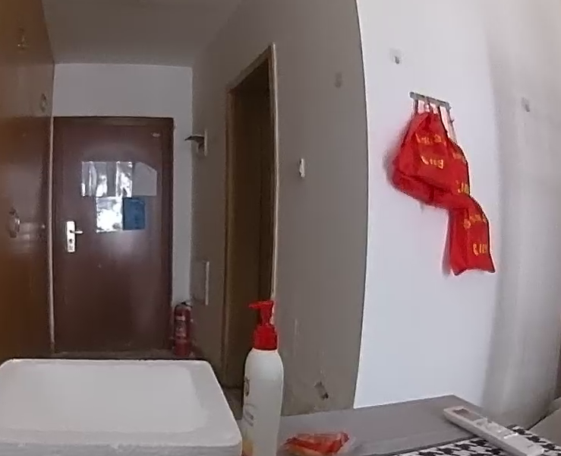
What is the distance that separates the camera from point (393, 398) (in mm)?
1671

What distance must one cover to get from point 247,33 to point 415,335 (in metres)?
2.032

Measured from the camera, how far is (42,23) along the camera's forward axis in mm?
2568

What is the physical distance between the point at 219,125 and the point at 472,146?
75.86 inches

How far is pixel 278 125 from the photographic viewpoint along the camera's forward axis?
2337mm

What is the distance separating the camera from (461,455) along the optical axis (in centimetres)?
55.9

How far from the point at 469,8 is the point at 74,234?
3313mm

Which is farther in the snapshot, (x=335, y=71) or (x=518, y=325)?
(x=518, y=325)

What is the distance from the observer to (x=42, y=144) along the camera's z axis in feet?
9.950

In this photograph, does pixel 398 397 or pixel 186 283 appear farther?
pixel 186 283

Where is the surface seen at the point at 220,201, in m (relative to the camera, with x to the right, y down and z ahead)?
(-0.408, -0.182, 3.231)

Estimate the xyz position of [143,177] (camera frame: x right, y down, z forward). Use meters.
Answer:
(-1.139, -0.453, 3.876)

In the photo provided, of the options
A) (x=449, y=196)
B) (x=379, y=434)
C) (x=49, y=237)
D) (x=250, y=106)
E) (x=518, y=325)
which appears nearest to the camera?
(x=379, y=434)

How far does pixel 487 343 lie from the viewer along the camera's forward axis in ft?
6.152

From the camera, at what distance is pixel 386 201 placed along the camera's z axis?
1.649m

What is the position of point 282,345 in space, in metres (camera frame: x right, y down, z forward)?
(0.014, 0.563, 2.225)

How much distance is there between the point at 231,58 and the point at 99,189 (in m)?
1.607

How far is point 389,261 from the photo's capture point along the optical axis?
1651mm

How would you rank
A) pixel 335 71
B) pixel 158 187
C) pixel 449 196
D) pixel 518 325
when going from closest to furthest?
pixel 449 196, pixel 335 71, pixel 518 325, pixel 158 187

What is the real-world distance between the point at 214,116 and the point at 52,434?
3328 mm

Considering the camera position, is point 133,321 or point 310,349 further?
point 133,321

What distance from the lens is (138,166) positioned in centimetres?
385.9

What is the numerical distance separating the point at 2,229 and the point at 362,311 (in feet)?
4.576
